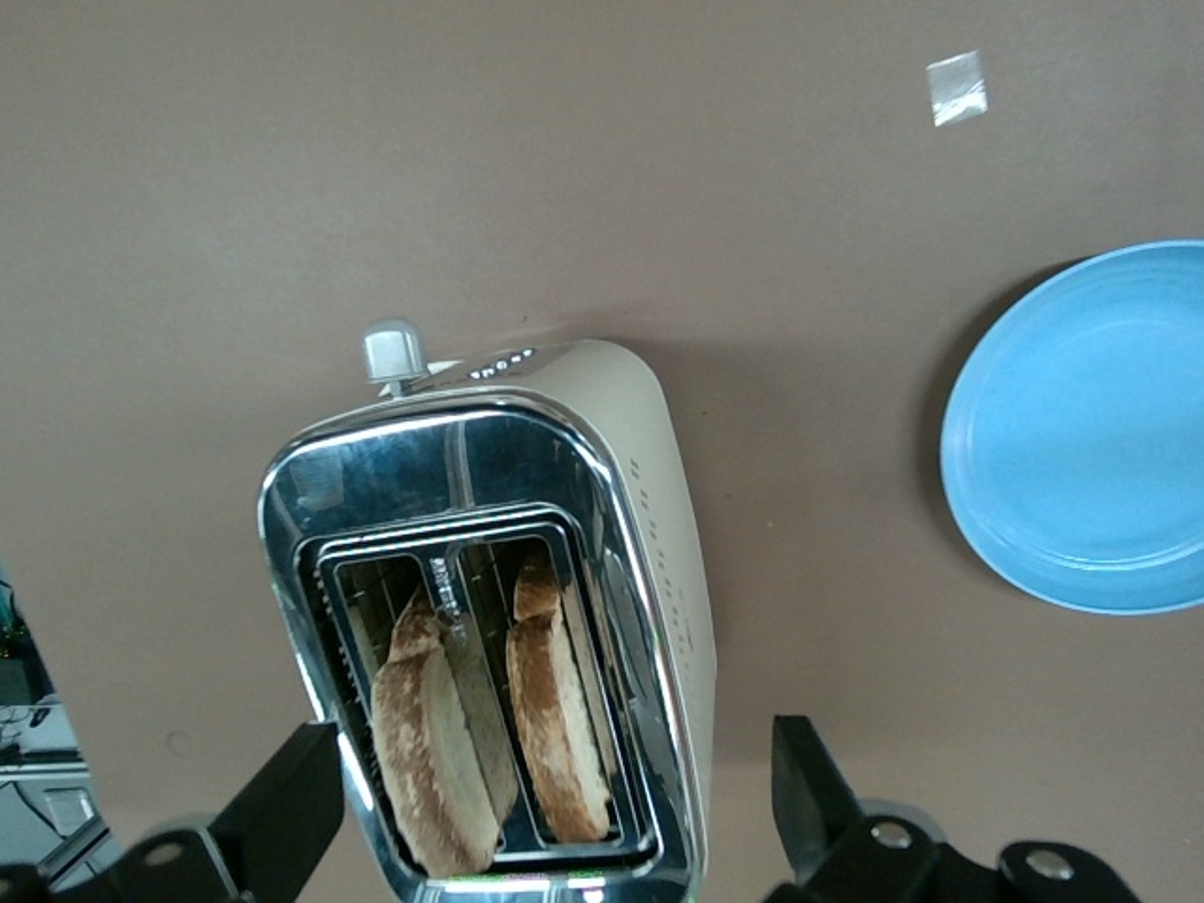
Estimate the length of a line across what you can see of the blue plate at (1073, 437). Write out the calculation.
True size ≈ 18.7 cm
Opposite edges: (1072, 268), (1072, 606)
Size in pixels = 606 − 268 = 338 px
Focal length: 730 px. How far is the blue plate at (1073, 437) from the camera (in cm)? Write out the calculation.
Distance from the camera = focal length × true size / size in pixels = 730 × 18.7 / 338 = 40.4 cm
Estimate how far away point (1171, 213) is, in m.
0.365
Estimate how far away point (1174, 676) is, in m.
0.428
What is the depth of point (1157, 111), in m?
0.354
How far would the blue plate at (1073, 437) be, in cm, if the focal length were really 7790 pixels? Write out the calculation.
Distance from the camera = focal length × true size / size in pixels = 7790 × 18.7 / 338 = 431.0 cm
